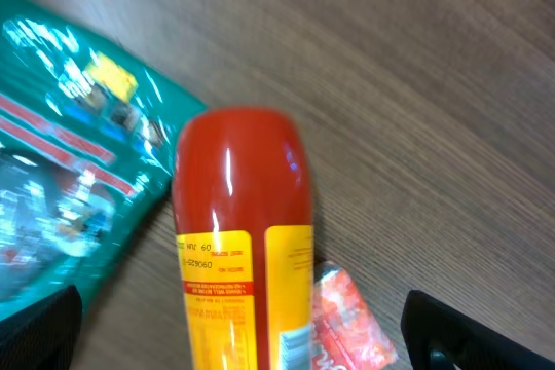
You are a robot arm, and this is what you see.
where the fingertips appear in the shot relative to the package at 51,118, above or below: below
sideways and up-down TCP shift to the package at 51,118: 93 mm to the left / 33 mm up
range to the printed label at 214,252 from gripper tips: 31 mm
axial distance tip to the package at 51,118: 88 mm
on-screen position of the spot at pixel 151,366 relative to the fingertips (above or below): below
